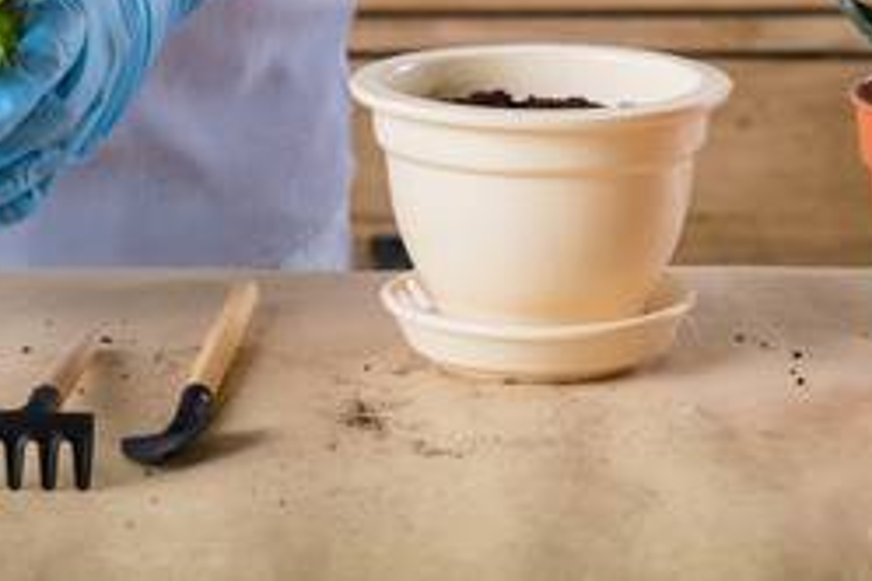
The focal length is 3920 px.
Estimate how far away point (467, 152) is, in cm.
149.8
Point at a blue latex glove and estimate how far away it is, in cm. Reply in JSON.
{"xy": [96, 26], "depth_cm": 158.4}
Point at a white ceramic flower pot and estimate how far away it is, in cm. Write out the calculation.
Position in the image: (541, 176)
Endpoints: (390, 176), (691, 173)
Size in the image = √((691 - 390)² + (176 - 173)²) = 301 px
Actual size ≈ 11.6 cm
Depth = focal length · actual size / size in the image = 3920 · 11.6 / 301 = 151.1 cm
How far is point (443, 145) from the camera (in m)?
1.503
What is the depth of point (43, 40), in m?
1.553
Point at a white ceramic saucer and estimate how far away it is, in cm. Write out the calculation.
Position in the image: (537, 341)
Endpoints: (400, 330), (674, 337)
Size in the image = √((674 - 400)² + (337 - 330)²) = 274 px
Actual size ≈ 10.6 cm
Depth = focal length · actual size / size in the image = 3920 · 10.6 / 274 = 151.6 cm
